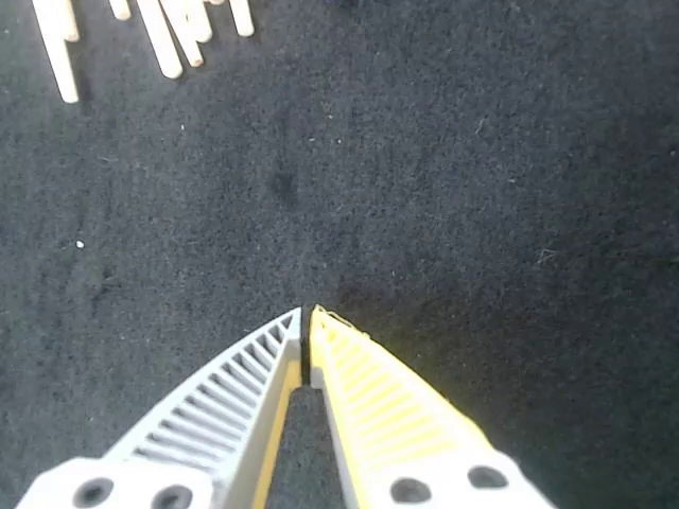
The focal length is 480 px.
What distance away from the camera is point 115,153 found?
164mm

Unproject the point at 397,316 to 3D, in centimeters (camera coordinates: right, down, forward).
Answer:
(2.1, 2.1, 14.9)

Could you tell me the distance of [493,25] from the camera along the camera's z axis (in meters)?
0.149

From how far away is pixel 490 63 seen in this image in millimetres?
149

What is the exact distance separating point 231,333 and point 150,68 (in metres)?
0.094

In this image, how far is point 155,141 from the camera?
162 mm

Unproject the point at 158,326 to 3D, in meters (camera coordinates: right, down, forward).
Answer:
(-0.055, 0.026, 0.158)

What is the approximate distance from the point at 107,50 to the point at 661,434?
0.697 ft

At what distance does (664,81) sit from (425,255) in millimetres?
86

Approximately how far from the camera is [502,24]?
149 mm

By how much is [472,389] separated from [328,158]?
84mm

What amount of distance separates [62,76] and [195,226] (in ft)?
0.238

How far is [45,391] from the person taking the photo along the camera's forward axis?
16.3cm

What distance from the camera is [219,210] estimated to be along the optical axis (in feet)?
0.518

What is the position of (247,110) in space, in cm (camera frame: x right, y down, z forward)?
(-2.6, -4.5, 15.9)

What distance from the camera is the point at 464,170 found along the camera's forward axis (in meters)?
0.148

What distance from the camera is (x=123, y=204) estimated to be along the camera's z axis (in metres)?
0.163

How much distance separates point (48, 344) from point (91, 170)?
0.199 feet
